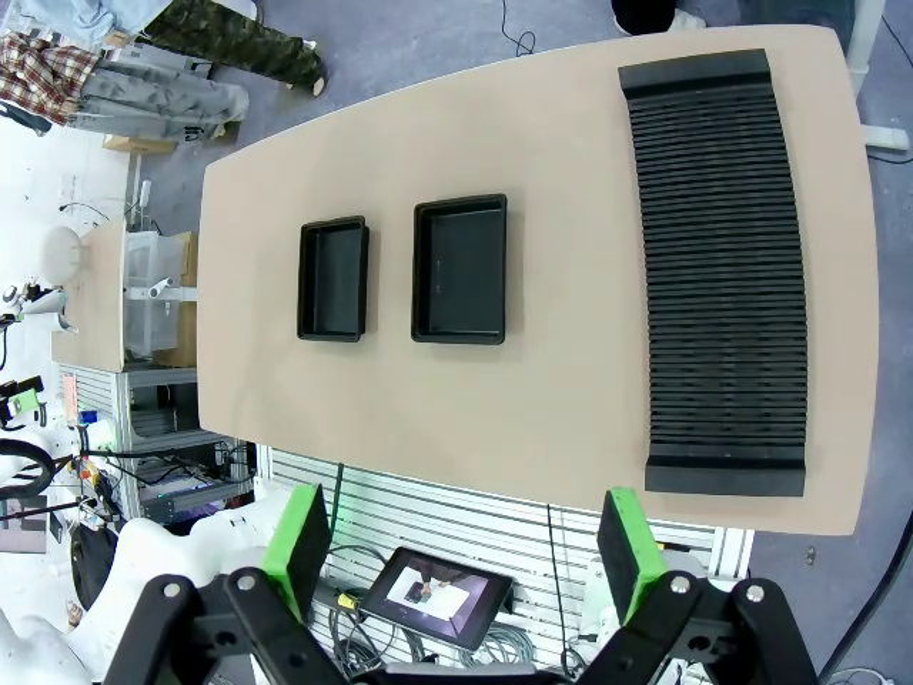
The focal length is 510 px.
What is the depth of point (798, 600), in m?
1.148
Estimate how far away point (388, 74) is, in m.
1.791
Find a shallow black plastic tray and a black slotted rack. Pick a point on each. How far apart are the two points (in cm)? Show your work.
Shallow black plastic tray: at (461, 234), depth ≈ 67.7 cm
Black slotted rack: at (718, 203), depth ≈ 48.7 cm
Gap in the image plane ≈ 27.7 cm
Depth gap = 67.7 − 48.7 = 19.0 cm
Distance = √(gap in the image plane² + depth gap²) = √(27.7² + 19.0²) = 33.6 cm
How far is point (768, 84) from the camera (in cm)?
43.6
